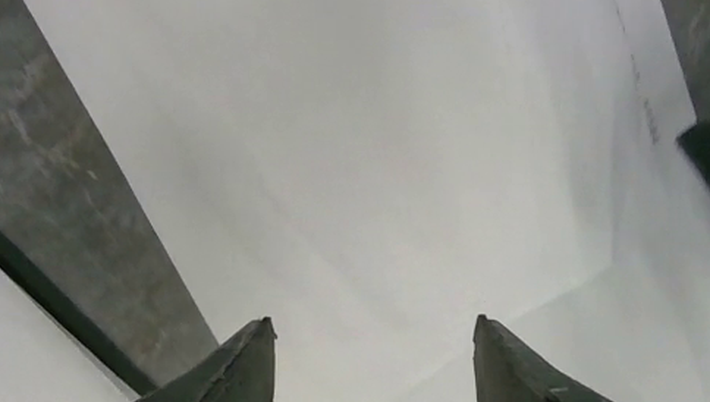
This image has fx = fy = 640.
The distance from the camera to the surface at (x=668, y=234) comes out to 30 centimeters.
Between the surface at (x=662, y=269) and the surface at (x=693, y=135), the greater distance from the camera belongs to the surface at (x=662, y=269).
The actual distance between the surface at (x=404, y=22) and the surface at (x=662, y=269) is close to 17 centimeters.
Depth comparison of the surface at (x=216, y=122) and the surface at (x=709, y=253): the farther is the surface at (x=709, y=253).
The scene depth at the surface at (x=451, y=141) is 25 centimeters.
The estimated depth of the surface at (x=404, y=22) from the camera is 24 centimeters.
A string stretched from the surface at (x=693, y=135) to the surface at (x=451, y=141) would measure 10 centimeters.
